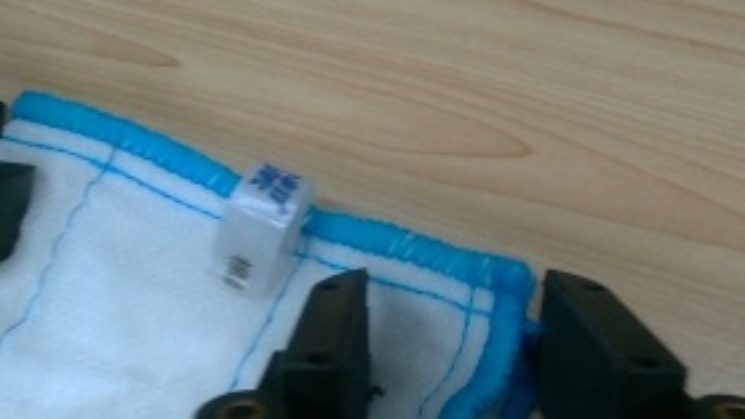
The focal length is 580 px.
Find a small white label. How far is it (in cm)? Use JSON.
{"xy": [271, 201], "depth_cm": 9.4}
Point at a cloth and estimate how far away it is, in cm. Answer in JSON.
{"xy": [25, 374], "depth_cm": 9.4}
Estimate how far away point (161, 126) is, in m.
0.148
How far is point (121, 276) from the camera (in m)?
0.099
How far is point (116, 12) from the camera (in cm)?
17.1
